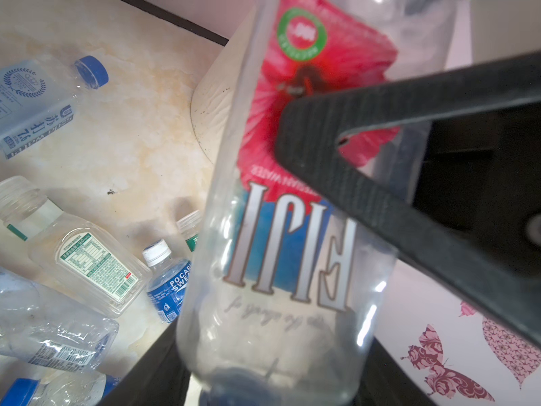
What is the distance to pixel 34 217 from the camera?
21.2 cm

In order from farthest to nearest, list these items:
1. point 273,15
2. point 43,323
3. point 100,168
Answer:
point 100,168
point 43,323
point 273,15

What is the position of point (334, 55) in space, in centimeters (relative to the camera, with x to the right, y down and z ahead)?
(1.7, -3.8, 6.1)

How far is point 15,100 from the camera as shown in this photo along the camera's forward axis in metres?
0.205

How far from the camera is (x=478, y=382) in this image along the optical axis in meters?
0.579

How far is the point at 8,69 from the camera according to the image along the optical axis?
8.08 inches

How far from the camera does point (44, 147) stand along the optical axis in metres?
0.256

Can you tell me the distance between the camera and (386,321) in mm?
710

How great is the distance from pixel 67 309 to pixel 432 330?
78.2 centimetres

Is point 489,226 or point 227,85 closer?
point 489,226

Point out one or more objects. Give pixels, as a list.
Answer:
- clear plastic bottle (286,246)

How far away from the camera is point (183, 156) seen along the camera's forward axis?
1.244ft

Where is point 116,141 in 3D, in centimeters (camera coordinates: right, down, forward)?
(-21.8, -8.1, 31.0)

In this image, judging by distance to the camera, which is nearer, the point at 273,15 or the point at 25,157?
the point at 273,15

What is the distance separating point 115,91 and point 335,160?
0.385 meters

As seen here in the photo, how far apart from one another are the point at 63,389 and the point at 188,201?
0.238 m

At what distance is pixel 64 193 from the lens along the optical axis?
10.37 inches

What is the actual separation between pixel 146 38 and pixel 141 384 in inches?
18.26
